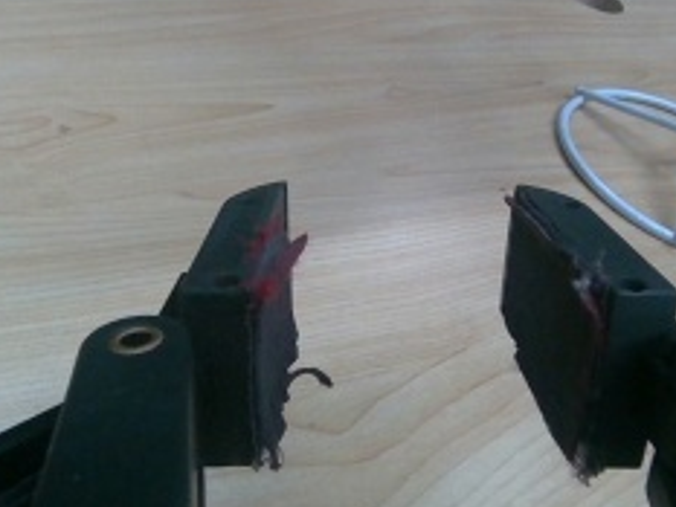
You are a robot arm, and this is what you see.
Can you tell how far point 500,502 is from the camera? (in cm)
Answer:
Roughly 19.1 cm.
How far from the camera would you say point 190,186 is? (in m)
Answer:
Roughly 0.250 m.
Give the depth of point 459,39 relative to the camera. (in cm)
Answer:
Roughly 38.8 cm.
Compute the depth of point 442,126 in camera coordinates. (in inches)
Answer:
Roughly 12.5 in.
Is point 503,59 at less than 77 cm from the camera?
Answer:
Yes.
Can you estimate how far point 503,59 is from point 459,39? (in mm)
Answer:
Roughly 30 mm.
